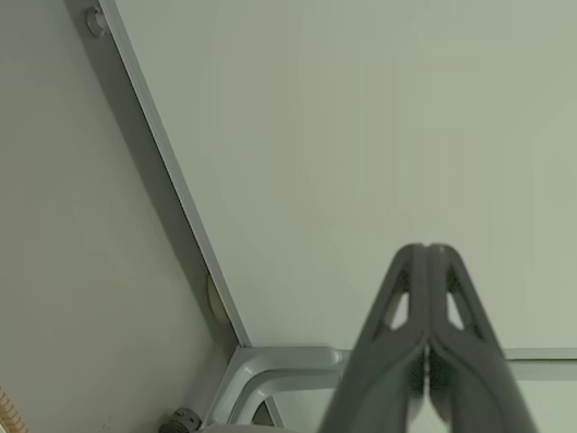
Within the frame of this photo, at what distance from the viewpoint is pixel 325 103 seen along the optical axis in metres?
0.722

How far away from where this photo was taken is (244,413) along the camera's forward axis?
38.43 inches

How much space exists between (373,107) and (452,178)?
143 mm

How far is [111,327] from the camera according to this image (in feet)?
2.662

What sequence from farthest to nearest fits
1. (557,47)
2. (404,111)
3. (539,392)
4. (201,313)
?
(201,313) > (539,392) > (404,111) > (557,47)

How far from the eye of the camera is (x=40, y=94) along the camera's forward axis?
76.4 cm

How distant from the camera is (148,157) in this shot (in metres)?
0.881

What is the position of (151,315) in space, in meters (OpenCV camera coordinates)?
(-0.213, 0.159, 0.897)

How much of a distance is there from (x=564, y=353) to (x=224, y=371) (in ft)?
2.120

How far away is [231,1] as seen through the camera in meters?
0.697

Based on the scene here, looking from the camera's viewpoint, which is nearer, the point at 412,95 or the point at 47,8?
the point at 412,95

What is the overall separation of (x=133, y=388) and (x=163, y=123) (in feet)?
1.278

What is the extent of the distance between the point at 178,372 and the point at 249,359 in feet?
0.394

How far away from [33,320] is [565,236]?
69.7cm

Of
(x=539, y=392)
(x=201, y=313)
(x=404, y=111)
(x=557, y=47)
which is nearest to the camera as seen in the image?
(x=557, y=47)

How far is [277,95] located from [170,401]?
0.528 m

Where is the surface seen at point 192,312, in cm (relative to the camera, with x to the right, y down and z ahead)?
(-16.8, 17.5, 100.7)

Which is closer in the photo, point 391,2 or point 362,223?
point 391,2

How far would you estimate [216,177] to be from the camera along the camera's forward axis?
818 millimetres

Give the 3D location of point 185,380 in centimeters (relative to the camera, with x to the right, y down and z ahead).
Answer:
(-17.5, 28.5, 95.6)

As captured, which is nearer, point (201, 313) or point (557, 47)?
point (557, 47)

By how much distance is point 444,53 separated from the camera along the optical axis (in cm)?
64.8

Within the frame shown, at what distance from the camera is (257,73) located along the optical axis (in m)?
0.729
